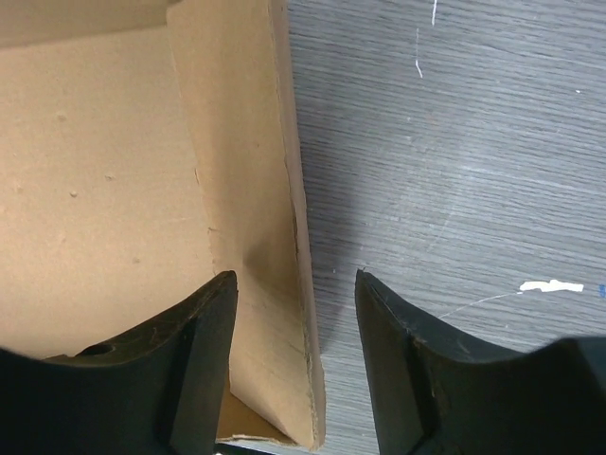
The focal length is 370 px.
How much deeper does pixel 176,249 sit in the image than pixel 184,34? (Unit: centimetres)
3.7 centimeters
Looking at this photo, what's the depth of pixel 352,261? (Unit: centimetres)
19.7 centimeters
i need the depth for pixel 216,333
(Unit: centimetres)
11.0 centimeters
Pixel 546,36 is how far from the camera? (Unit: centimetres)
16.0 centimeters
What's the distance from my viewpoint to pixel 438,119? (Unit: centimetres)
17.3 centimeters
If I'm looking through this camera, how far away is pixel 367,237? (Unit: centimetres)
19.2 centimeters
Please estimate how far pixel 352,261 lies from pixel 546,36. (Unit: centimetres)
13.3 centimeters
